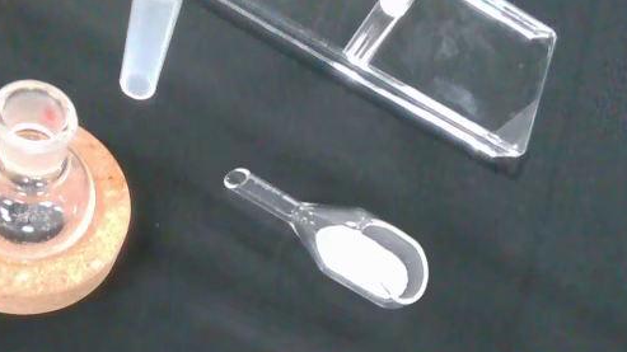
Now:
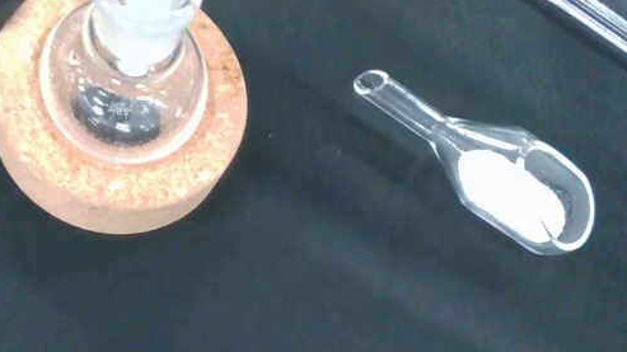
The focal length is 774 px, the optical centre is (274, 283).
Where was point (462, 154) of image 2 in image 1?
[318, 231]
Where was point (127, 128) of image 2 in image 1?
[32, 230]
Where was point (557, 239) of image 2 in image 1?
[399, 295]
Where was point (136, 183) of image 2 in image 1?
[39, 274]
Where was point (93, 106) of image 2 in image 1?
[1, 215]
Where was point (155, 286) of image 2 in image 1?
out of view
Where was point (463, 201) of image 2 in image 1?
[321, 268]
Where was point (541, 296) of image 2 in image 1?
[393, 342]
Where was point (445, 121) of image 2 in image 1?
[299, 205]
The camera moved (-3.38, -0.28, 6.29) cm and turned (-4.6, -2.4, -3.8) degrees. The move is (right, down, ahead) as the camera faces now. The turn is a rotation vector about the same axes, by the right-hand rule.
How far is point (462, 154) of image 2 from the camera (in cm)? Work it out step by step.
Match in image 1: (318, 231)
Lens distortion: small
Without the rotation = (318, 231) rotated by (4.6, 2.4, 3.8) degrees = (357, 172)
Disparity in x = 357 - 462 = -105 px
Pixels from centre = 357 - 274 = 83 px
Depth = (focal length * move right - pixels from centre * move ahead) / disparity = (774 * (-3.38) - 83 * 6.29) / (-105) = (-2616.12 - 522.07) / (-105) = -3138.19 / (-105) = 29.9 cm
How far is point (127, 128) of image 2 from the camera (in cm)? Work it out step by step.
Match in image 1: (32, 230)
Lens distortion: small
Without the rotation = (32, 230) rotated by (4.6, 2.4, 3.8) degrees = (71, 153)
Disparity in x = 71 - 127 = -56 px
Pixels from centre = 71 - 274 = -203 px
Depth = (focal length * move right - pixels from centre * move ahead) / disparity = (774 * (-3.38) - (-203) * 6.29) / (-56) = (-2616.12 - (-1276.87)) / (-56) = -1339.25 / (-56) = 23.9 cm
